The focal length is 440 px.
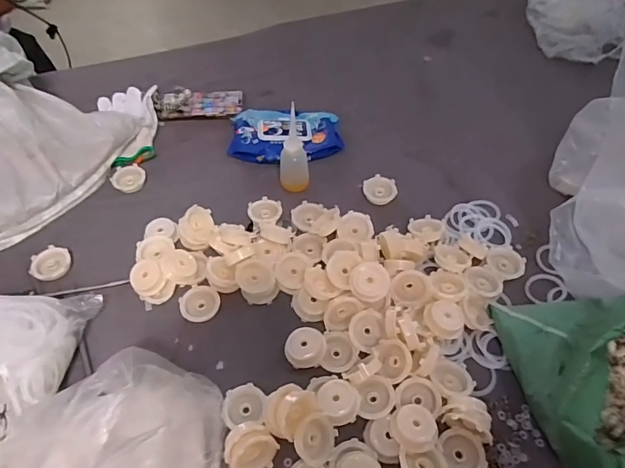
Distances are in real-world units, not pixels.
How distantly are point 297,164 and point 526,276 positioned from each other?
0.390 metres

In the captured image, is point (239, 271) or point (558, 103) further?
point (558, 103)

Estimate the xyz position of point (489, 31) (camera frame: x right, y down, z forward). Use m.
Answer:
(0.426, -0.488, 1.065)

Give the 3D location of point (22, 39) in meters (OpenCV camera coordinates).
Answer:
(-0.739, -0.496, 1.125)

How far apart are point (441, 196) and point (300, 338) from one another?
36.2 cm

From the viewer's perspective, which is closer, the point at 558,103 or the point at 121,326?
the point at 121,326

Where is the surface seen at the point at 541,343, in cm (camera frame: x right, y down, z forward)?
(28.2, 13.5, 54.5)

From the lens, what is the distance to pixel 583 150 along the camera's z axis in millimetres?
718

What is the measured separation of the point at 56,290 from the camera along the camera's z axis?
643 millimetres

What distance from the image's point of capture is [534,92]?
94.6 centimetres

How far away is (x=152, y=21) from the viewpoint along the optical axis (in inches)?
94.51

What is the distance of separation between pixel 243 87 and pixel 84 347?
2.308 feet

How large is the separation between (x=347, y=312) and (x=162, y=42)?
2.013m

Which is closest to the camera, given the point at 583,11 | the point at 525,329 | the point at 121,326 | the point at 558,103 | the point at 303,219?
the point at 525,329

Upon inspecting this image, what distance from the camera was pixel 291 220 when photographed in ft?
2.330

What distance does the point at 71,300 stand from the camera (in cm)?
59.1

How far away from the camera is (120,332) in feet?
2.026

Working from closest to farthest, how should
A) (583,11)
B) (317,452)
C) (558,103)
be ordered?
(317,452) → (558,103) → (583,11)

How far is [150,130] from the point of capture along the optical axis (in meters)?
0.825

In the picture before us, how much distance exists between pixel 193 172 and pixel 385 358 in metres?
0.453

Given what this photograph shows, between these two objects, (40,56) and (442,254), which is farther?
(40,56)

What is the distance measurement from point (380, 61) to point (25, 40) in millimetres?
901

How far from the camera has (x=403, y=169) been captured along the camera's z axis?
812 mm
